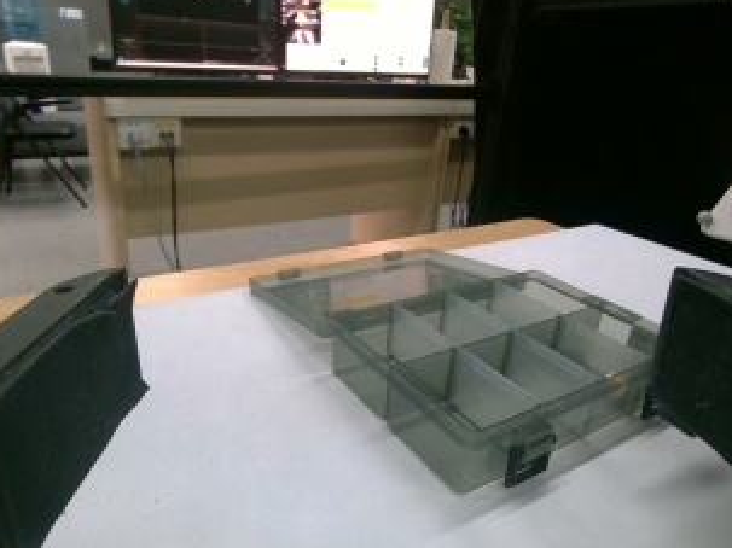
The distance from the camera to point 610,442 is 30.6 cm.
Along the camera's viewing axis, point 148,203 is 152.2 cm out.
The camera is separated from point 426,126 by 182.0 cm.
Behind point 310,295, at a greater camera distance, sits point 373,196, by 138.6 cm.
